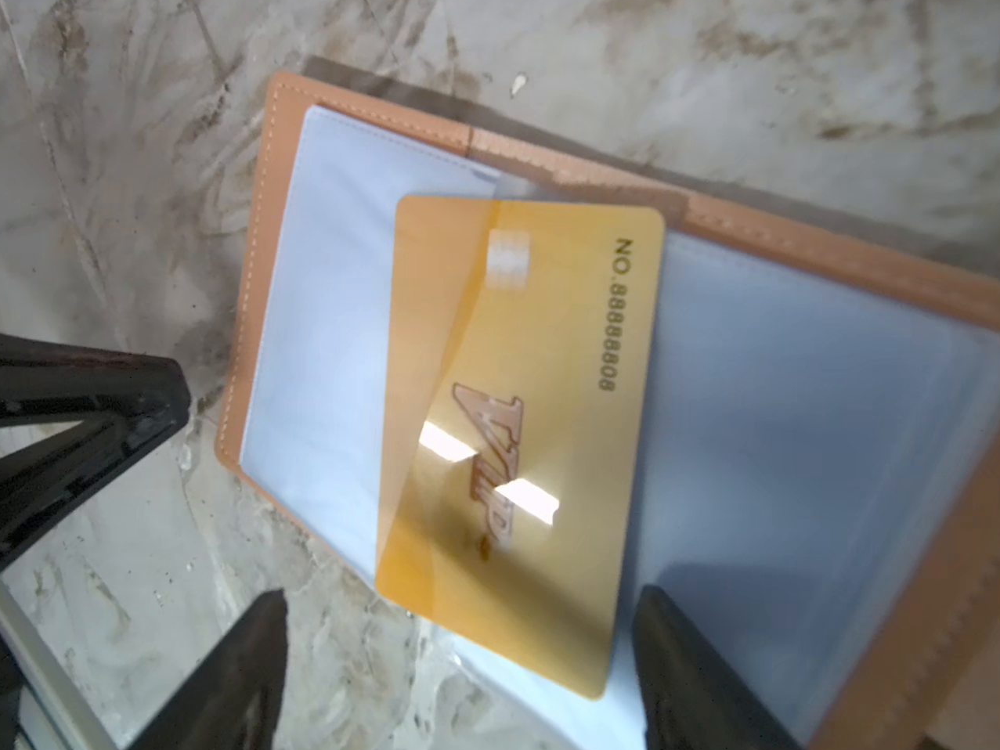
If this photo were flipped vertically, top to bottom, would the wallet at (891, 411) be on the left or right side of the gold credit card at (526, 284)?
right

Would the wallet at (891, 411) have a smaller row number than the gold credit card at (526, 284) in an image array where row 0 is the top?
no

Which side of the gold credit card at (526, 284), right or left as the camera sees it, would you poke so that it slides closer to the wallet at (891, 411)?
left

